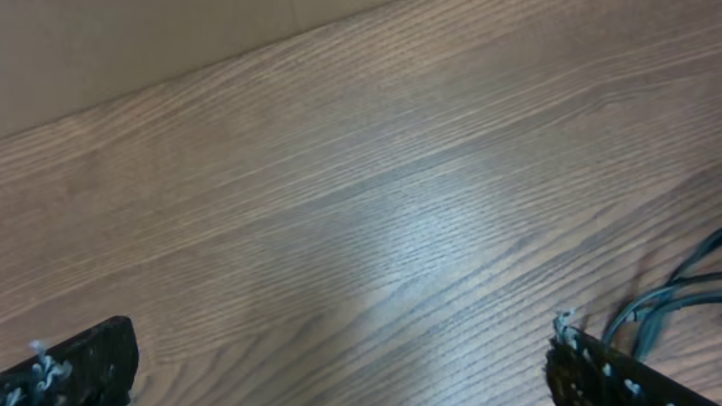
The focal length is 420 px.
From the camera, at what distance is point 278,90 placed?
39.6 cm

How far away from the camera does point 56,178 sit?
15.06 inches

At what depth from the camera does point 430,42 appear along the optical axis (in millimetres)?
401

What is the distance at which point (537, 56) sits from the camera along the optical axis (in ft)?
1.289

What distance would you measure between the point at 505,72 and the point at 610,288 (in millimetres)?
205

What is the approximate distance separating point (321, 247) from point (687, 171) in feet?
1.034

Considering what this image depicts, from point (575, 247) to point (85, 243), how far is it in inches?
16.51

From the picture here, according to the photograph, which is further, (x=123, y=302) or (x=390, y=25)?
(x=390, y=25)

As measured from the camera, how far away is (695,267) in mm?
342

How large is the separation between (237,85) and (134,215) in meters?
0.152

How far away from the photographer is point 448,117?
15.03 inches

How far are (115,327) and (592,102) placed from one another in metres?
0.407

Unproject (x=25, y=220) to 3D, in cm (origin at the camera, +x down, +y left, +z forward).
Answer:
(1.6, 30.6, 37.4)

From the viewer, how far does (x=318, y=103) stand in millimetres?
391

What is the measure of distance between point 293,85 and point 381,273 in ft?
0.633

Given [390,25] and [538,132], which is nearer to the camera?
[538,132]

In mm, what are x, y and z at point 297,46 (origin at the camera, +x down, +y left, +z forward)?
(-153, 62, 406)

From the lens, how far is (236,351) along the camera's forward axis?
34.0 cm

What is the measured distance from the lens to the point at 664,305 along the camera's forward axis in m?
0.336

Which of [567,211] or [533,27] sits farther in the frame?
[533,27]

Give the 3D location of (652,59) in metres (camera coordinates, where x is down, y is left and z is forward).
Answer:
(-0.131, -0.265, 0.388)
